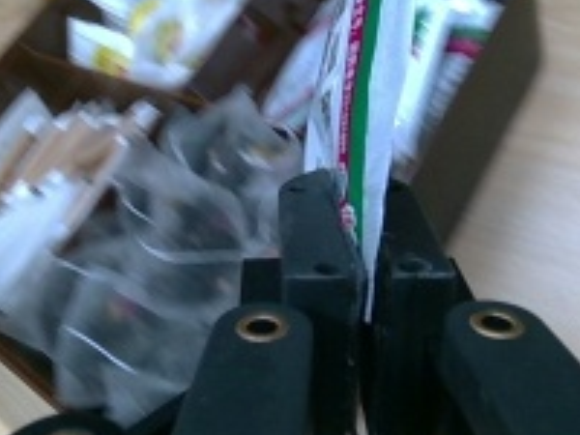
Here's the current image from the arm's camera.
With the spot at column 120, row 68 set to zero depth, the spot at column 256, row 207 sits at -3.9 inches.
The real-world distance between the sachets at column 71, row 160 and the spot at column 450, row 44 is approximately 6.9 inches.
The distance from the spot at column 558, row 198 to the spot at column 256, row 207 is 4.6 inches.
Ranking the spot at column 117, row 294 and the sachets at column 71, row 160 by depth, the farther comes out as the sachets at column 71, row 160.
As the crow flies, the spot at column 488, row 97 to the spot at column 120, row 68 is 7.6 inches.
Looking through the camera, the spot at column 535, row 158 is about 10.1 inches away.
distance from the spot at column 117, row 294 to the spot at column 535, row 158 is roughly 6.8 inches
